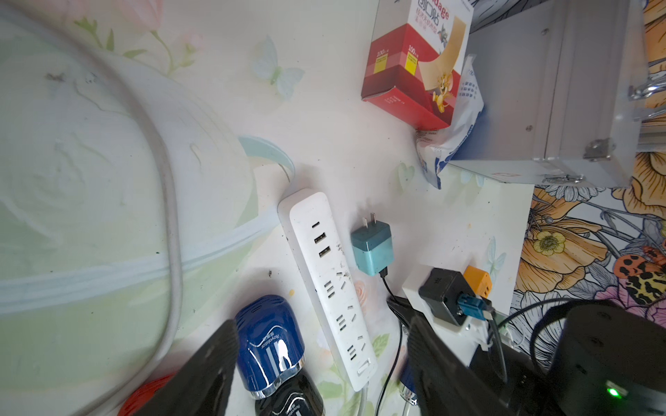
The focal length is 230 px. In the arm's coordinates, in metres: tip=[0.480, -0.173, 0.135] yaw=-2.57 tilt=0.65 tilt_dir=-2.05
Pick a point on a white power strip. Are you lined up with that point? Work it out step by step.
White power strip: at (304, 210)
Going straight down, the gripper lands at: (245, 243)
Gap right in the image ≈ 0.044 m
Gap up in the image ≈ 0.025 m
Image right, in the arm's axes = (cos(yaw), sin(yaw)) = (cos(-2.57), sin(-2.57)) = (-0.841, -0.541)
Image up, in the arm's axes = (-sin(yaw), cos(yaw)) = (0.541, -0.841)
Move = gap right * image right + gap up * image up = 0.044 * (-0.841, -0.541) + 0.025 * (0.541, -0.841) = (-0.023, -0.045) m
Target = tip + move = (0.480, -0.173) + (-0.023, -0.045) = (0.457, -0.218) m
Distance to move = sqrt((-0.023)^2 + (-0.045)^2) = 0.051 m
Lined up (within 0.02 m)? 0.051 >= 0.02, so no
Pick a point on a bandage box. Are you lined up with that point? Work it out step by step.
Bandage box: at (421, 29)
Going straight down, the gripper lands at: (245, 243)
Gap right in the image ≈ 0.166 m
Gap up in the image ≈ 0.181 m
Image right, in the arm's axes = (cos(yaw), sin(yaw)) = (cos(-2.57), sin(-2.57)) = (-0.841, -0.541)
Image up, in the arm's axes = (-sin(yaw), cos(yaw)) = (0.541, -0.841)
Move = gap right * image right + gap up * image up = 0.166 * (-0.841, -0.541) + 0.181 * (0.541, -0.841) = (-0.042, -0.242) m
Target = tip + move = (0.480, -0.173) + (-0.042, -0.242) = (0.438, -0.415) m
Distance to move = sqrt((-0.042)^2 + (-0.242)^2) = 0.246 m
Lined up (within 0.02 m)? 0.246 >= 0.02, so no
